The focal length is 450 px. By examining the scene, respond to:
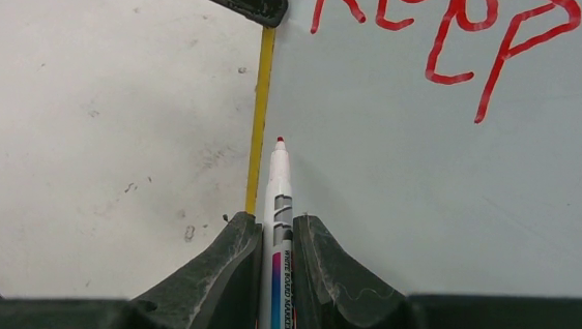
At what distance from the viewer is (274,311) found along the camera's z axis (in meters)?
0.12

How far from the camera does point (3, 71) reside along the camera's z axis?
396mm

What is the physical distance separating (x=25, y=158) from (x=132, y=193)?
0.10 m

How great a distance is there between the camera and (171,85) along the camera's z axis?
0.37 metres

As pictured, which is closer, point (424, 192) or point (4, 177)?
point (424, 192)

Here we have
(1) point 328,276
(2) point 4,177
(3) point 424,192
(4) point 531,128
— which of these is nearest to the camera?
(1) point 328,276

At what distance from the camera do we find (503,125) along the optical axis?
175mm

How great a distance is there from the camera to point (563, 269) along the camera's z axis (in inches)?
7.51

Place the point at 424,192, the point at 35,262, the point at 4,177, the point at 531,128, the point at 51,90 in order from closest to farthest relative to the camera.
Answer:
the point at 531,128
the point at 424,192
the point at 35,262
the point at 4,177
the point at 51,90

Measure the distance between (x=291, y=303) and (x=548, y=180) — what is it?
121 mm

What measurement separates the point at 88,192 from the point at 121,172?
2.7 cm

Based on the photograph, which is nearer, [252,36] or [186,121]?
[186,121]

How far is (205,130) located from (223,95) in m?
0.04

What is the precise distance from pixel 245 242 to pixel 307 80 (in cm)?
11.3

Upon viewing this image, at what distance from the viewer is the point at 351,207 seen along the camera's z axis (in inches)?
8.92

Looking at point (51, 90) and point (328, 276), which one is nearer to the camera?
point (328, 276)

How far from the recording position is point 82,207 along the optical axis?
1.040 feet

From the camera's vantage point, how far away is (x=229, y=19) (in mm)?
399

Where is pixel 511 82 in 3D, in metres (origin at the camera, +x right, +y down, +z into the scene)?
(0.081, -0.030, 0.166)

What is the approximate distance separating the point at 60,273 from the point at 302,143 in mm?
192

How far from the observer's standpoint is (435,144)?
0.627 feet

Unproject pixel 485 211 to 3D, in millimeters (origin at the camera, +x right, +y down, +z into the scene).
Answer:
(84, 20, 195)

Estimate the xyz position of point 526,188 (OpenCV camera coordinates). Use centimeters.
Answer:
(9.5, 1.0, 18.2)
